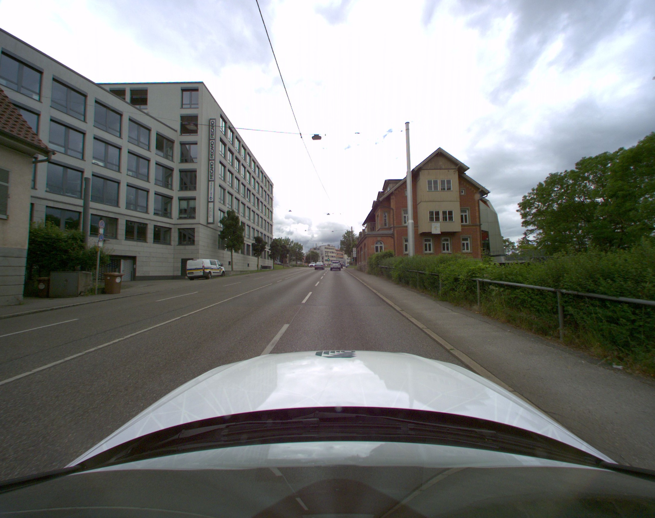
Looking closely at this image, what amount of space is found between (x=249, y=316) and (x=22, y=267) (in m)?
9.86

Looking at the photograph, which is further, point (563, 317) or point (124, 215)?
point (124, 215)

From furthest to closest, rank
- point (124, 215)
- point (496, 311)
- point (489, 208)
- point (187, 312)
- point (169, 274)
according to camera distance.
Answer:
1. point (489, 208)
2. point (169, 274)
3. point (124, 215)
4. point (187, 312)
5. point (496, 311)

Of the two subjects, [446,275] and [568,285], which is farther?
[446,275]

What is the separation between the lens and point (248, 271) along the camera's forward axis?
38.3 metres

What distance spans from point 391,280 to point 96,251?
16640 mm

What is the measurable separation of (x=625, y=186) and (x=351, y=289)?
32601 millimetres

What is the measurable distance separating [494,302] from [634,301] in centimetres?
273

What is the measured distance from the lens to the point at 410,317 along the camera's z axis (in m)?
6.31

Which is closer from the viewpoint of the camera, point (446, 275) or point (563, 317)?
point (563, 317)

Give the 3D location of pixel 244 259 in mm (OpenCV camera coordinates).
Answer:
(-15436, 295, 43091)

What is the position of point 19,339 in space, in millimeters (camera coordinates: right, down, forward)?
(-6491, 1670, 5096)

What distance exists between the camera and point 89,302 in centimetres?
1015

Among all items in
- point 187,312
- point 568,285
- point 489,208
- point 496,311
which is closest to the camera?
point 568,285

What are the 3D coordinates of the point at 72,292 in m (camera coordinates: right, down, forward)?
(-11.91, 1.58, 11.23)

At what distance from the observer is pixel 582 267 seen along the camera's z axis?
4003mm

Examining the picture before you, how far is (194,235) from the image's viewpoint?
34.5 m

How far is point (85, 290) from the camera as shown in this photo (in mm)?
11498

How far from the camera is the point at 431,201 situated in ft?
90.5

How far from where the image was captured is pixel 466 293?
7.43 m

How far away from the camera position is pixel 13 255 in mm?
8991

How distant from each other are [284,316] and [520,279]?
5.72 m

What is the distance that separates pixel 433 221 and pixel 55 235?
100 feet
